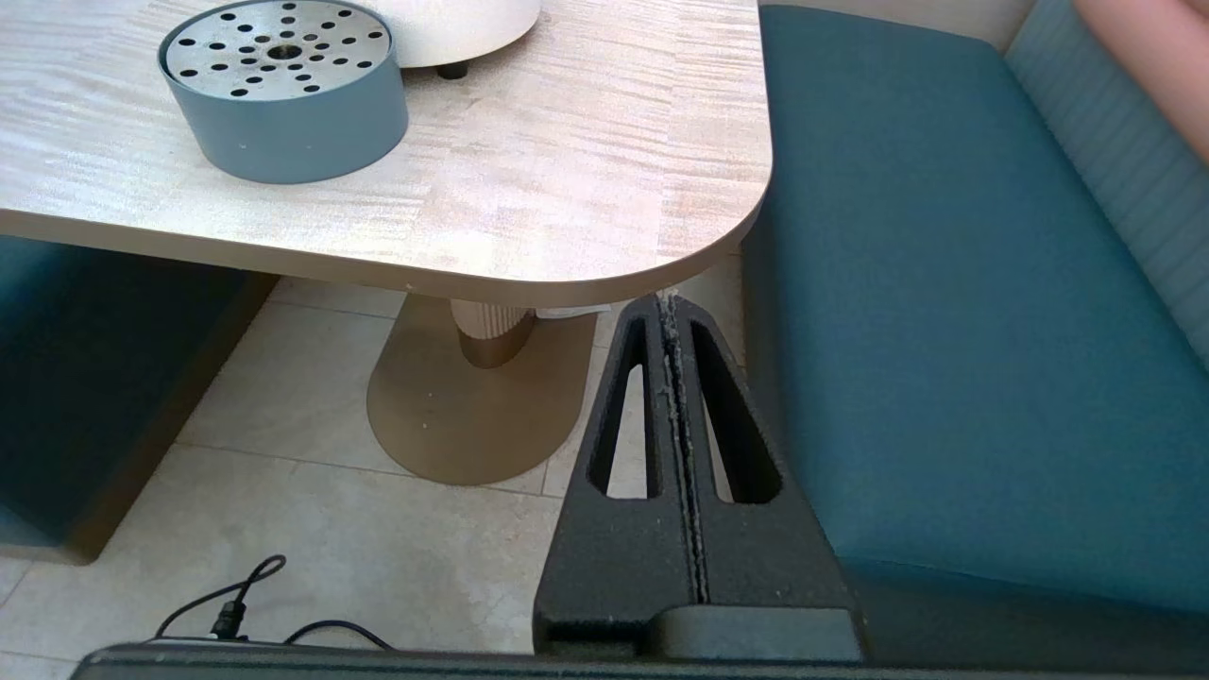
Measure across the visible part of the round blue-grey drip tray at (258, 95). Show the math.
Actual span ≈ 11.5 cm
Edges: (182, 113), (397, 64)
Span in the image = √((397 − 182)² + (113 − 64)²) = 221 px
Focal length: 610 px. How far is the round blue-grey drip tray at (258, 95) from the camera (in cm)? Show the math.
Distance = focal length × actual span / span in the image = 610 × 11.5 / 221 = 31.7 cm
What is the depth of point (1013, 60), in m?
1.169
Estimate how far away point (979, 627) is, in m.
0.636
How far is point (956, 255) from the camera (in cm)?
80.3
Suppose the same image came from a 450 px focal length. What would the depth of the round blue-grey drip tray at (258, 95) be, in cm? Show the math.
Distance = focal length × actual span / span in the image = 450 × 11.5 / 221 = 23.4 cm
